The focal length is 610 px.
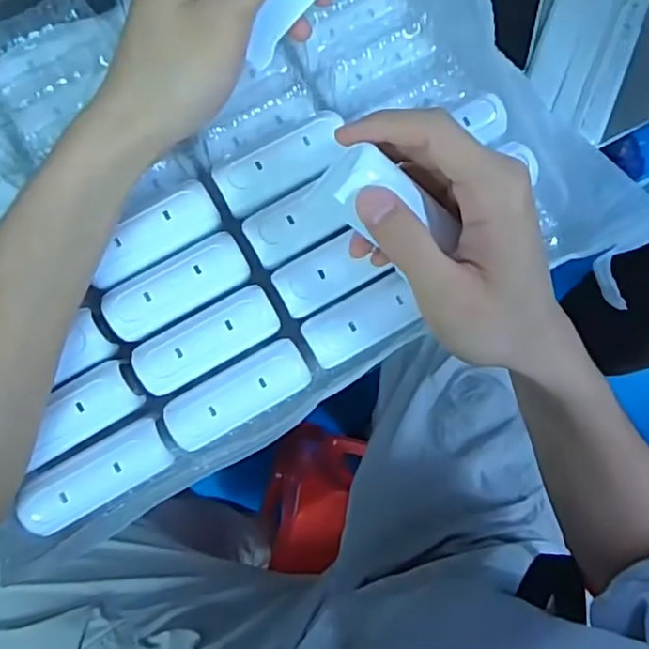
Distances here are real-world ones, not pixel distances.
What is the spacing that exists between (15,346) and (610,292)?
1.029ft

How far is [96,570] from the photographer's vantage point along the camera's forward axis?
1.965ft

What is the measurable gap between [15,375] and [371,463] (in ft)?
1.55

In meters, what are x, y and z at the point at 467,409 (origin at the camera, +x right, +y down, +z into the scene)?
(0.155, 0.093, 0.664)

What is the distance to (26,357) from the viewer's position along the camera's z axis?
26.9cm

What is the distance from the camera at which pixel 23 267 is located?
264mm

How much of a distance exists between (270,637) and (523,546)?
0.25 metres

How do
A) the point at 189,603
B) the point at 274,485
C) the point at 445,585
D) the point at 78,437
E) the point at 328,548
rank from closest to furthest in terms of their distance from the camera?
the point at 78,437, the point at 445,585, the point at 189,603, the point at 328,548, the point at 274,485

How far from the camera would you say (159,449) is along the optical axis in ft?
1.02

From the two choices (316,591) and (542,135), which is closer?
(542,135)

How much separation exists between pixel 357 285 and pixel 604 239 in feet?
0.48

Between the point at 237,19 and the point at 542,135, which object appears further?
the point at 542,135

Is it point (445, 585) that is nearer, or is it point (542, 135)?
point (542, 135)

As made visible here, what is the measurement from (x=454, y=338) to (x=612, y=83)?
296 millimetres

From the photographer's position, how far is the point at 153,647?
1.835ft

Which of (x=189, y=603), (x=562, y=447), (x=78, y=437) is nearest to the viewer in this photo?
(x=78, y=437)

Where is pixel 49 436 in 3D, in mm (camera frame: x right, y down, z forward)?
(-132, 54, 297)

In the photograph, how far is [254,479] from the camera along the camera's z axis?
1.33 m

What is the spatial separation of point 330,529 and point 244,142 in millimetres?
458

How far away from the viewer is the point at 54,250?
0.27 meters

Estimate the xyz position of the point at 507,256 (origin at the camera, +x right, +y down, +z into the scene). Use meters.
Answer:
(0.077, -0.029, 0.256)

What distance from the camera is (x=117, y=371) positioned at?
1.023 feet

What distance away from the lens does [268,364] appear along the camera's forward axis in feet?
1.03
